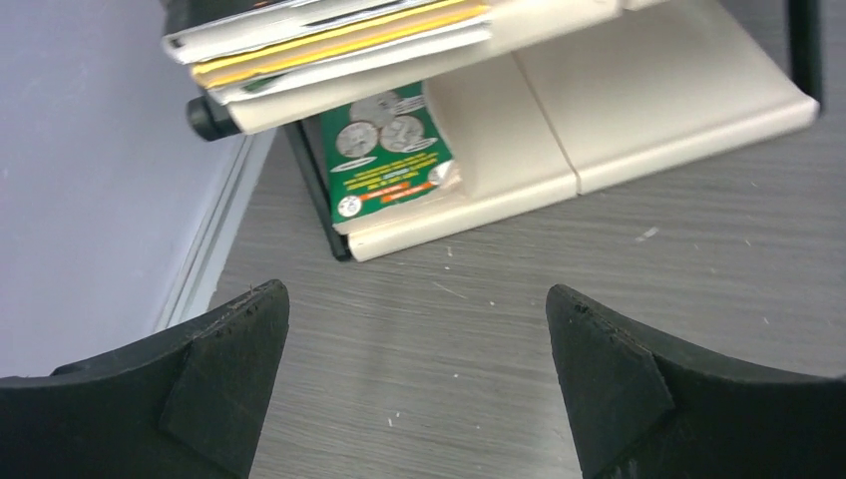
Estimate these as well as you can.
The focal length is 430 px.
I need to move sideways to line up with the yellow book at pixel (227, 70), and the move is 3.7 inches to the left.
Measured from the fingertips, the green book at pixel (389, 157) is 11.7 inches away.
